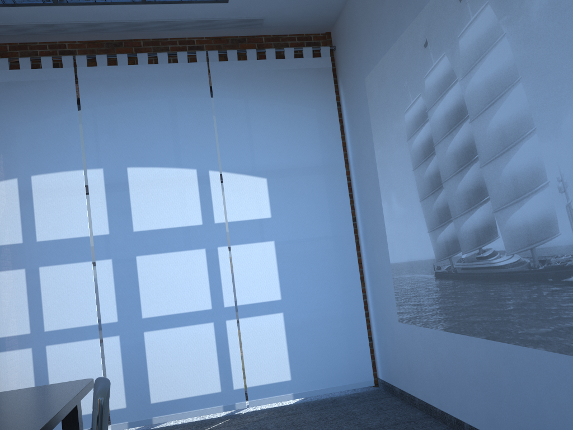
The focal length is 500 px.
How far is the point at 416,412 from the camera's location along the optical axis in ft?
14.2

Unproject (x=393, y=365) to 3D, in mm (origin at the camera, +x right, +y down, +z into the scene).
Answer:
(1053, 1295, 4900)

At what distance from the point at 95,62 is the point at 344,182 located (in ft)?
9.58

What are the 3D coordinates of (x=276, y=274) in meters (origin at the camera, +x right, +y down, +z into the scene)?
(-0.11, 0.42, 5.21)

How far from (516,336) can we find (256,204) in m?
3.00

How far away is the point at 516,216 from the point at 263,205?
290 centimetres

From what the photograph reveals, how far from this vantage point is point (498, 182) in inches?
116

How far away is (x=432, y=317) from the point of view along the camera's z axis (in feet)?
13.0

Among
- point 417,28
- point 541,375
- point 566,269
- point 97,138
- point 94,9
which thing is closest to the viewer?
point 566,269

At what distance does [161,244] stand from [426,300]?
8.63 ft

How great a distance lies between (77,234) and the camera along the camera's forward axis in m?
4.89

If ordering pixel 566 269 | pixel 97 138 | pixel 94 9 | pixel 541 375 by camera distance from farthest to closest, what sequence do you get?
pixel 97 138 > pixel 94 9 > pixel 541 375 > pixel 566 269

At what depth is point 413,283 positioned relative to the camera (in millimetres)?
4238

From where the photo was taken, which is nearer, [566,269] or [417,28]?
[566,269]

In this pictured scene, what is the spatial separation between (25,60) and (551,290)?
5.05 m

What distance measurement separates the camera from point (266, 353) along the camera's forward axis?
16.8 feet

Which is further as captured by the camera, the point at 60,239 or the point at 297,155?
the point at 297,155

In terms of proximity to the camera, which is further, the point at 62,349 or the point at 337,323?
the point at 337,323

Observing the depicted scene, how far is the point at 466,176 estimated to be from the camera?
10.7 feet

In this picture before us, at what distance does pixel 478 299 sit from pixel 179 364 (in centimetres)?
300

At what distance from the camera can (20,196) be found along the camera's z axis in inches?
190

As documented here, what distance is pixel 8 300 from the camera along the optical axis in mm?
4720

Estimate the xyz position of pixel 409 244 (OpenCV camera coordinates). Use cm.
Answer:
(105, 9, 423)
